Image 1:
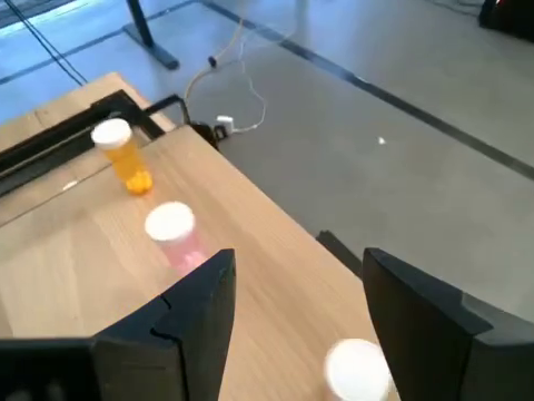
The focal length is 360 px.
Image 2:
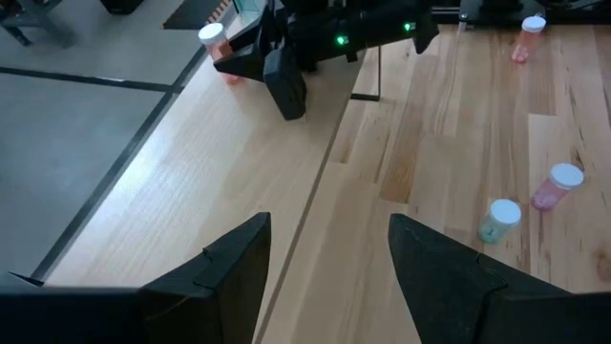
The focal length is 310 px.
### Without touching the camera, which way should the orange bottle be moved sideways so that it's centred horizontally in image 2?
right

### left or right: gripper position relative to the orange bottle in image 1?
right

